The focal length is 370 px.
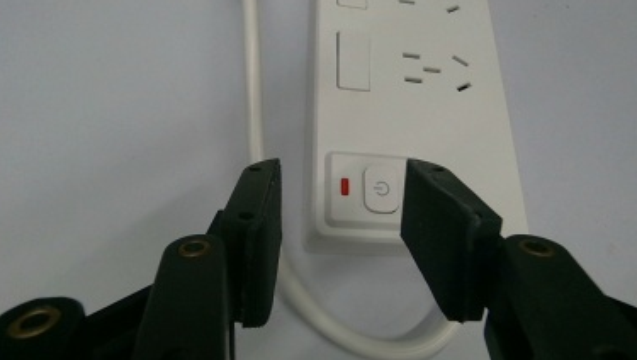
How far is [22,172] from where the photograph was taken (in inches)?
5.64

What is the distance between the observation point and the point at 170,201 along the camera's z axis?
14.8 centimetres

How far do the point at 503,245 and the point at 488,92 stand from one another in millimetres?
106

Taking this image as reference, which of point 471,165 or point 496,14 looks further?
point 496,14

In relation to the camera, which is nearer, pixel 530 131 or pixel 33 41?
pixel 33 41

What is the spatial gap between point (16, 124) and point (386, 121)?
0.494 ft

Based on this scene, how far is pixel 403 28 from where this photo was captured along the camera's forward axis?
0.165m

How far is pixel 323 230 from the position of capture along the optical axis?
12.8cm

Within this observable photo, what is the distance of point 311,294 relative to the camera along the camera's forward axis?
5.61 inches

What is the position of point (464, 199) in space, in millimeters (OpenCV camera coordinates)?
(33, 4, 83)

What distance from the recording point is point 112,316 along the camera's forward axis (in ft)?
0.208

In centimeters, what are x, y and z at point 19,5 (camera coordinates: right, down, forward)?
(-13.8, -8.0, 17.0)

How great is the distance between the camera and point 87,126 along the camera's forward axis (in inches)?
6.06

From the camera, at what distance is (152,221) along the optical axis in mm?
144

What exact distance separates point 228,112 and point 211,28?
48mm

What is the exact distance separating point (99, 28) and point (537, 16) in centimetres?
23.8

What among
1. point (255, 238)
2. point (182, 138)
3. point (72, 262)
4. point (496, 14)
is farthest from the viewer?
point (496, 14)

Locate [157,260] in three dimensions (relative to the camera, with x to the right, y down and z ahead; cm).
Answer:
(-6.1, 3.1, 13.9)

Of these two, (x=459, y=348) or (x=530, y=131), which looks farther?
(x=530, y=131)

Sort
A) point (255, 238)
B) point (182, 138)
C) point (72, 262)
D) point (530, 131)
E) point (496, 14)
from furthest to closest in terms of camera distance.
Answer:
point (496, 14) → point (530, 131) → point (182, 138) → point (72, 262) → point (255, 238)

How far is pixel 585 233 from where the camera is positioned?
0.172 meters

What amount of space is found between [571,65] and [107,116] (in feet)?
0.796

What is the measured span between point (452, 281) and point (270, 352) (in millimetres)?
81
